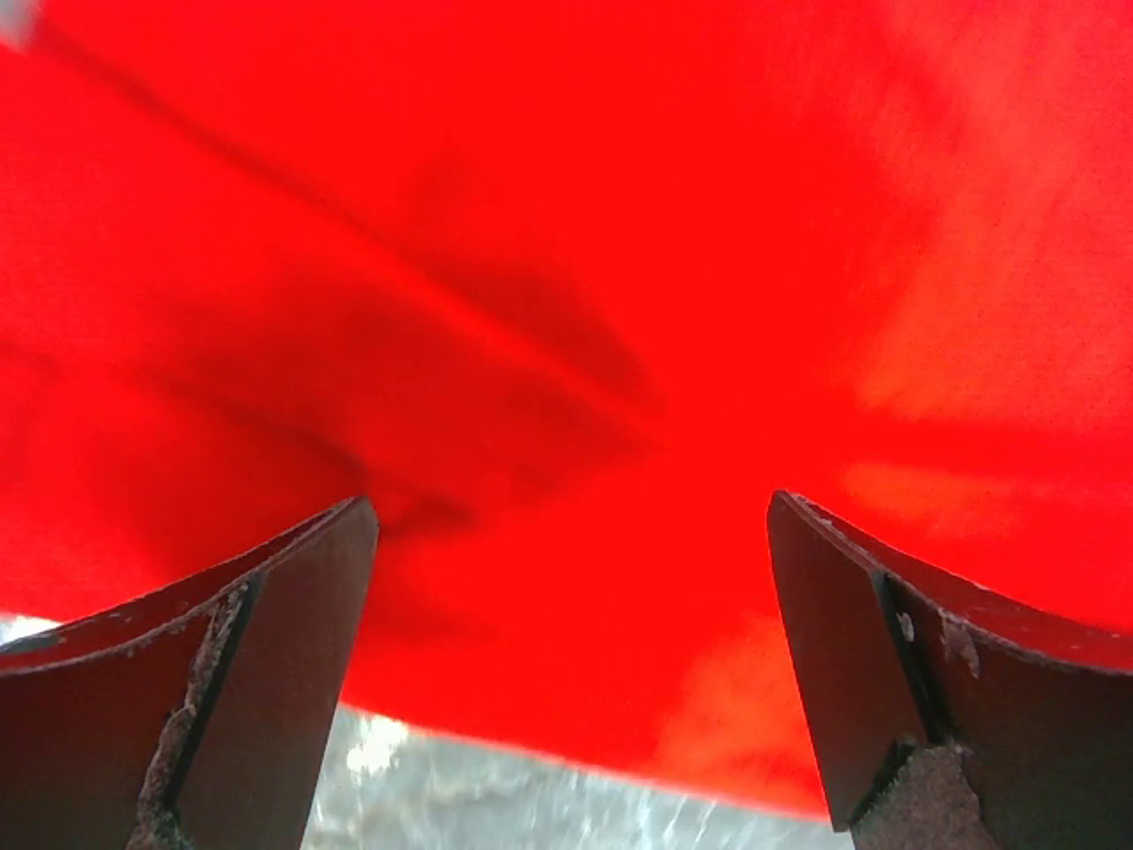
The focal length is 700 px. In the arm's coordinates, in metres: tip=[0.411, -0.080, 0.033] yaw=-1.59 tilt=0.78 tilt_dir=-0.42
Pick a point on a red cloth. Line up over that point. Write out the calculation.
Red cloth: at (569, 275)
Where the gripper would land: (540, 493)
Gap right in the picture ~ 0.008 m
Gap up in the picture ~ 0.051 m
Picture right, in the arm's axes = (cos(yaw), sin(yaw)) = (cos(-1.59), sin(-1.59)) = (-0.019, -1.000)
Picture up, in the arm's axes = (-sin(yaw), cos(yaw)) = (1.000, -0.019)
Move = gap right * picture right + gap up * picture up = 0.008 * (-0.019, -1.000) + 0.051 * (1.000, -0.019) = (0.051, -0.009) m
Goal = tip + move = (0.411, -0.080) + (0.051, -0.009) = (0.462, -0.089) m
Length of the move = sqrt(0.051**2 + (-0.009)**2) = 0.052 m
Lined up already (within 0.02 m)? 0.052 >= 0.02, so no
